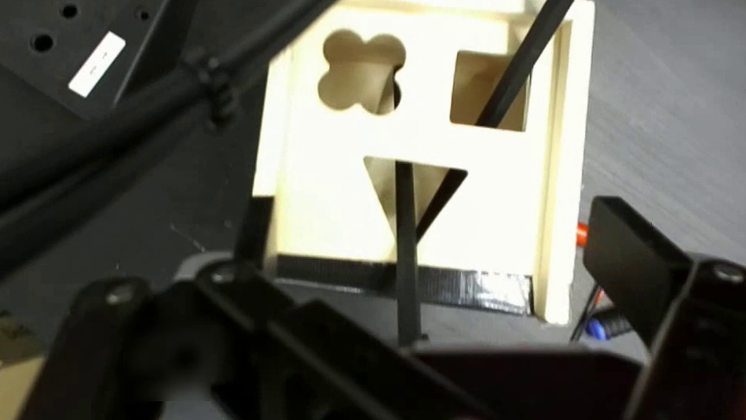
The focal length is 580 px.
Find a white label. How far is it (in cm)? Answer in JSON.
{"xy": [88, 75], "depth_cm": 34.6}
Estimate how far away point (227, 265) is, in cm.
11.6
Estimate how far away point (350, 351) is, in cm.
8.6
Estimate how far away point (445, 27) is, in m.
0.26
